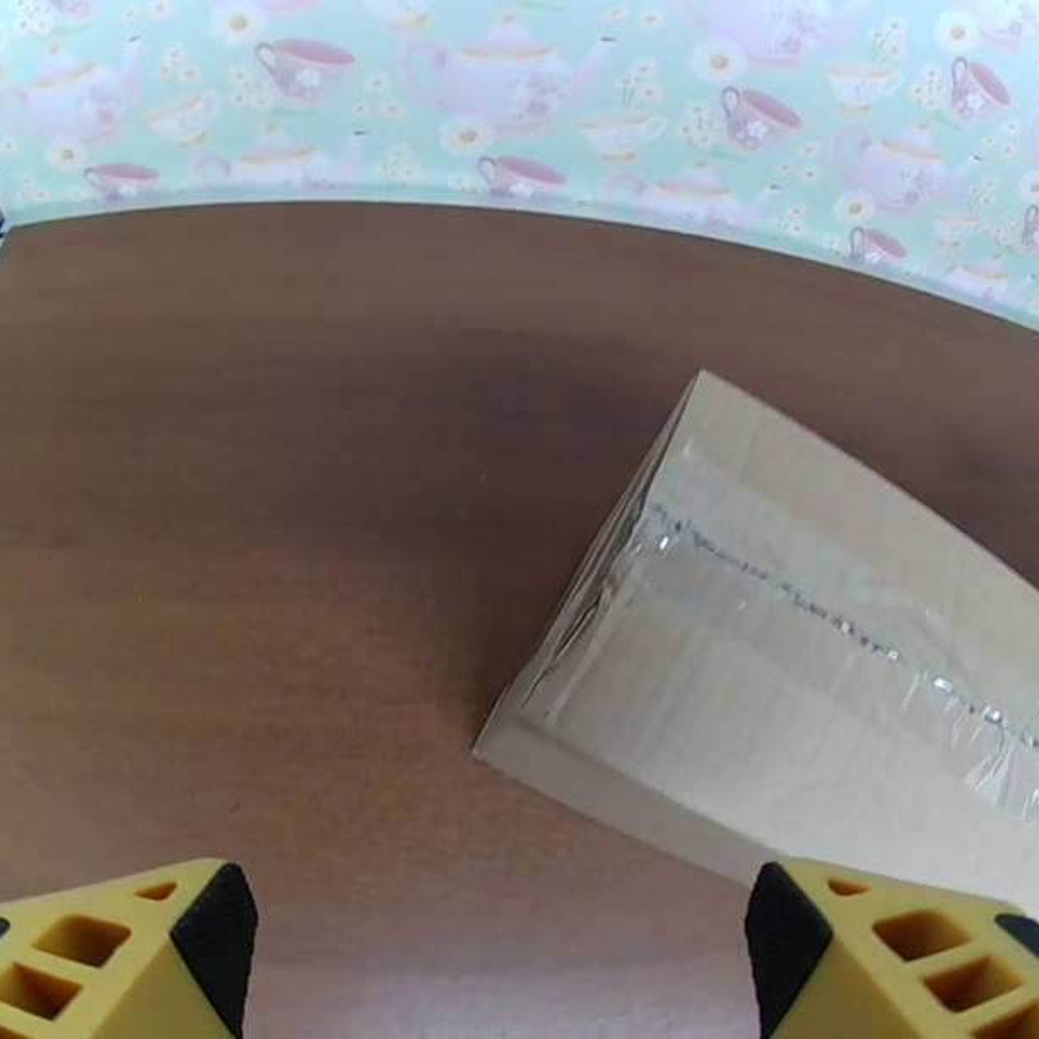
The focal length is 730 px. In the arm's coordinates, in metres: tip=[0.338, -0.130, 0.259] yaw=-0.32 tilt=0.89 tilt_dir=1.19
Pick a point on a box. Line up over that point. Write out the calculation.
Box: pixel (783, 662)
Where the gripper would land: (468, 848)
Gap right in the picture ≈ 0.084 m
Gap up in the picture ≈ 0.053 m
Picture right, in the arm's axes = (cos(yaw), sin(yaw)) = (cos(-0.32), sin(-0.32)) = (0.949, -0.315)
Picture up, in the arm's axes = (-sin(yaw), cos(yaw)) = (0.315, 0.949)
Move = gap right · picture right + gap up · picture up = 0.084 · (0.949, -0.315) + 0.053 · (0.315, 0.949) = (0.096, 0.024) m
New position = tip + move = (0.338, -0.130) + (0.096, 0.024) = (0.434, -0.106) m
Length of the move = √(0.096² + 0.024²) = 0.099 m
Lined up before the move (within 0.02 m)? 0.099 ≥ 0.02, so no
